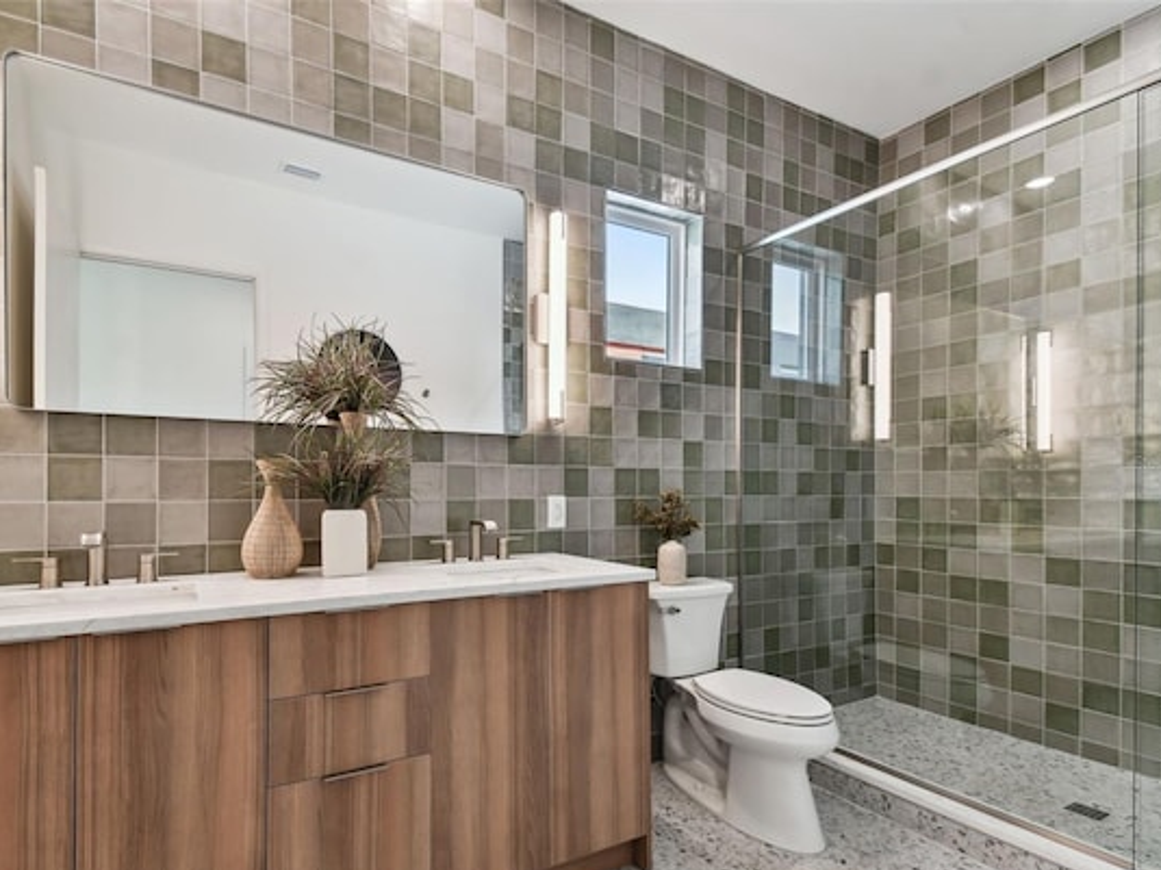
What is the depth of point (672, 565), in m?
2.324
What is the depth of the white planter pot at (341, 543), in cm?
163.4
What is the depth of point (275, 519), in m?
1.601
